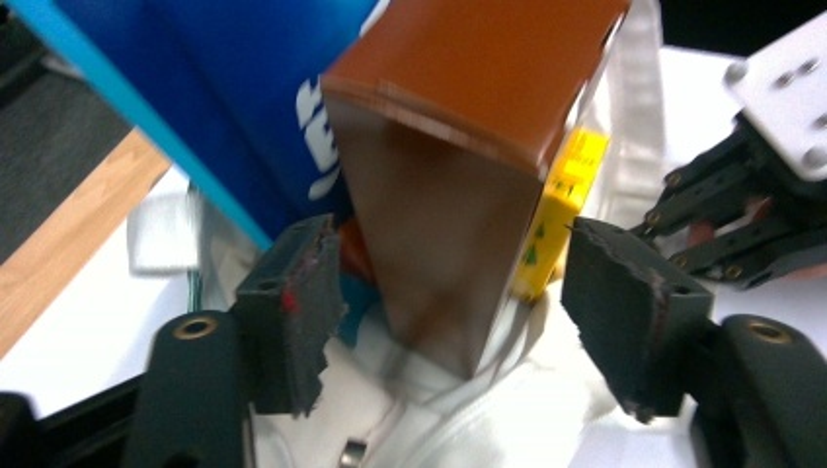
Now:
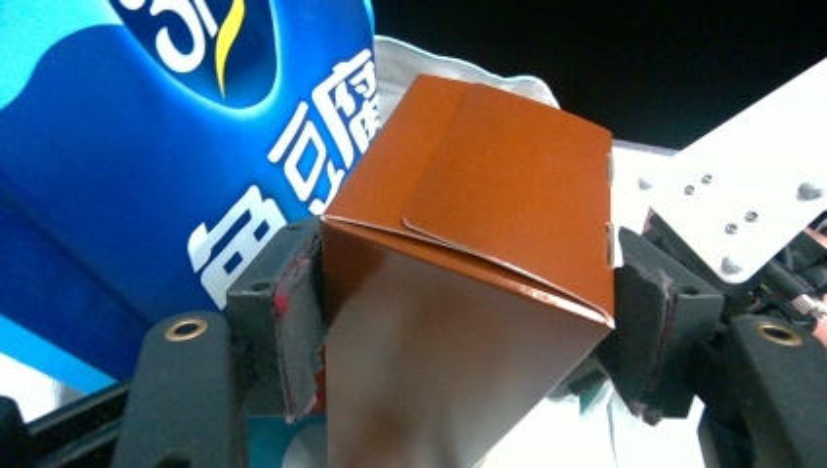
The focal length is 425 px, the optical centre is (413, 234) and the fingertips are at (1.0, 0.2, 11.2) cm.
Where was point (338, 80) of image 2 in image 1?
out of view
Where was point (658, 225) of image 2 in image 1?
[745, 119]
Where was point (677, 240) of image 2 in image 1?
[760, 135]
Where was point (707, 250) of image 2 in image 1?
[791, 145]
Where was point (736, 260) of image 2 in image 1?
[820, 153]
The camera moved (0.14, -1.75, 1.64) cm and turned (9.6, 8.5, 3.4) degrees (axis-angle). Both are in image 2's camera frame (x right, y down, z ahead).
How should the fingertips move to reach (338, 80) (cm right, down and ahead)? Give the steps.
In image 1: out of view, so can't triangulate
Estimated depth ≈ 16.3 cm
Right of the camera = (x − centre x) × depth ÷ focal length = (338 − 413) × 16.3 ÷ 425 = -2.9 cm
Down from the camera = (y − centre y) × depth ÷ focal length = (80 − 234) × 16.3 ÷ 425 = -5.9 cm
From the fingertips = (right, down, depth) − fingertips = (-2.9, -5.9, 16.3) − (1.0, 0.2, 11.2) = (-3.9, -6.1, 5.1) cm
Would closing now pinch that exact spot? no
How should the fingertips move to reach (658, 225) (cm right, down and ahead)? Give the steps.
In image 1: (745, 119)
Lens distortion: small
Corrected for the turn = (745, 119) rotated by (-9.6, -8.5, -3.4) degrees = (641, 185)
Parallax in y = 185 − 225 = -40 px
Pixels from centre = 185 − 234 = -49 px
Depth = (focal length × move down − pixels from centre × move ahead) ÷ parallax = (425 × (-1.75) − (-49) × 1.64) ÷ (-40) = (-743.75 − (-80.36)) ÷ (-40) = -663.39 ÷ (-40) = 16.6 cm
Right of the camera = (x − centre x) × depth ÷ focal length = (658 − 413) × 16.6 ÷ 425 = 9.6 cm
Down from the camera = (y − centre y) × depth ÷ focal length = (225 − 234) × 16.6 ÷ 425 = -0.4 cm
From the fingertips = (right, down, depth) − fingertips = (9.6, -0.4, 16.6) − (1.0, 0.2, 11.2) = (8.6, -0.6, 5.4) cm
Would closing now pinch that exact spot? no
